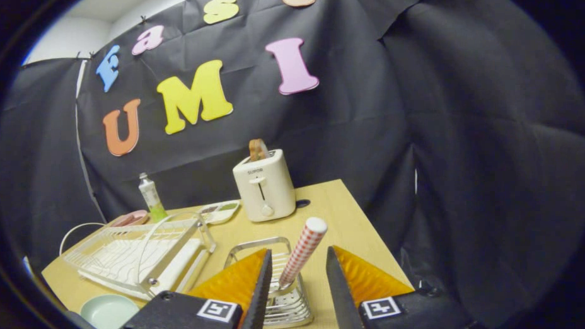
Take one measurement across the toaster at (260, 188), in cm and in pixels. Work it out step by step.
Actual span ≈ 13.4 cm
Opposite edges: (239, 195), (291, 179)
Span in pixels = √((291 − 239)² + (195 − 179)²) = 54 px
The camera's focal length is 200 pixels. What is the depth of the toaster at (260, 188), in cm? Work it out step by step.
Distance from the camera = focal length × actual span / span in pixels = 200 × 13.4 / 54 = 49.6 cm
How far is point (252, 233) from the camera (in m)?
0.439
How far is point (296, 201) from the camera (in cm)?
57.6
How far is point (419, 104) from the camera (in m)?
0.619
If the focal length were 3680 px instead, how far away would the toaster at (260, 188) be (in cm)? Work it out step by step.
Distance from the camera = focal length × actual span / span in pixels = 3680 × 13.4 / 54 = 913.2 cm
